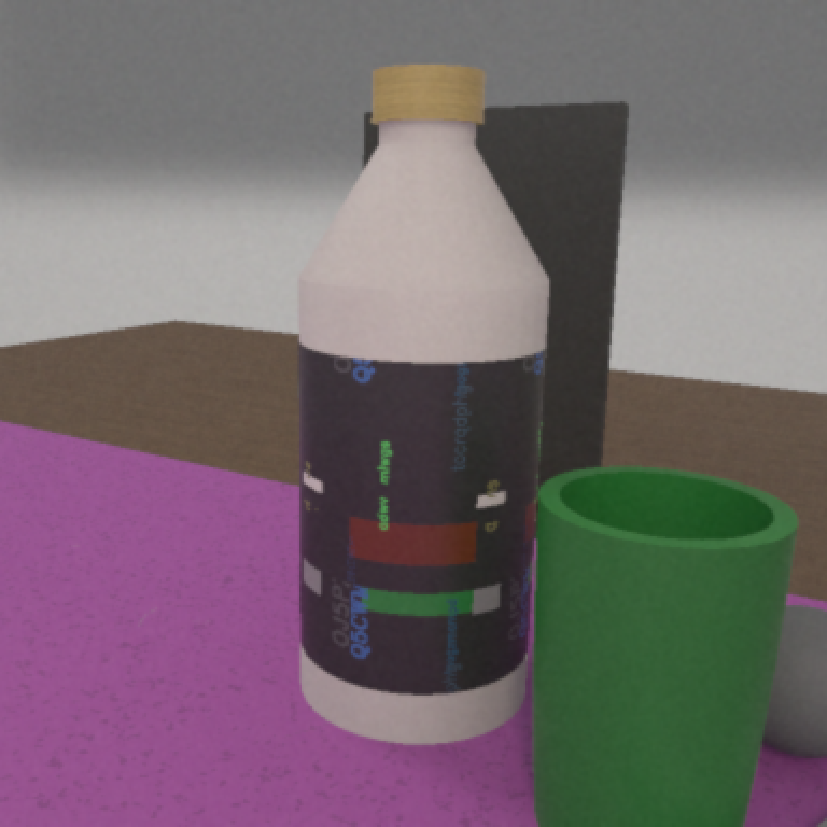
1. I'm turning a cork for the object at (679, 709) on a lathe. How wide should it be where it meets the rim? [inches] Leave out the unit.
1.8
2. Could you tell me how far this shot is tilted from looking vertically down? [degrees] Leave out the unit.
76
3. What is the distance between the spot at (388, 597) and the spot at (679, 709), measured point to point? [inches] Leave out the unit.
3.2
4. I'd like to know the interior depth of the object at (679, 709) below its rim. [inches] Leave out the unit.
3.1
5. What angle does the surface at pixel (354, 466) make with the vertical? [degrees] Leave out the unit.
0
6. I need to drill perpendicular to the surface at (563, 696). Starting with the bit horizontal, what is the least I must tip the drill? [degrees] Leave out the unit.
3
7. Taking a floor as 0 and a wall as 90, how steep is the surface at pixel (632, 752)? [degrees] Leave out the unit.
87
